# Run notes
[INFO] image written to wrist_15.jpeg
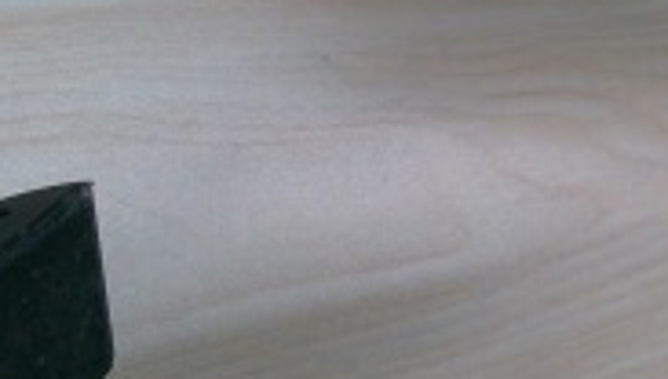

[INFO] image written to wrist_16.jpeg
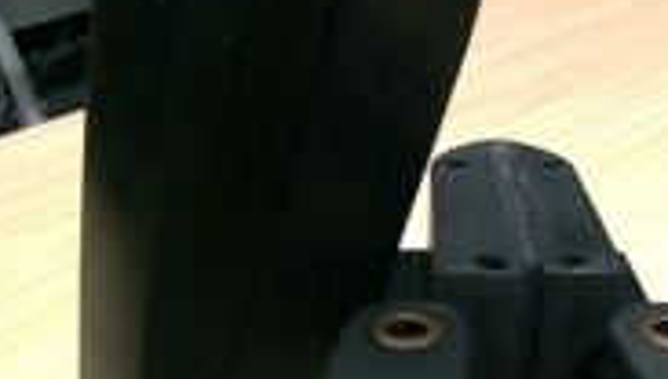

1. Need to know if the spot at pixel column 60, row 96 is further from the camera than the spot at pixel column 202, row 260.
Yes
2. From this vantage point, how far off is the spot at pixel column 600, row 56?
50.2 centimeters
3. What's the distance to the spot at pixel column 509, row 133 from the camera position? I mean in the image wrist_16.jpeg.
44.3 centimeters
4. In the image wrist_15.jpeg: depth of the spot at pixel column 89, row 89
15.3 centimeters
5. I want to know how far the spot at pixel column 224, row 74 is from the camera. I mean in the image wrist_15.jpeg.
15.8 centimeters
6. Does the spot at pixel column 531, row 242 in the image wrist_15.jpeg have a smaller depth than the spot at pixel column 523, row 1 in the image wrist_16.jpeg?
Yes
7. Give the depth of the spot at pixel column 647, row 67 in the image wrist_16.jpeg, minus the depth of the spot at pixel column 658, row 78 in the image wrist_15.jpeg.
30.7 centimeters
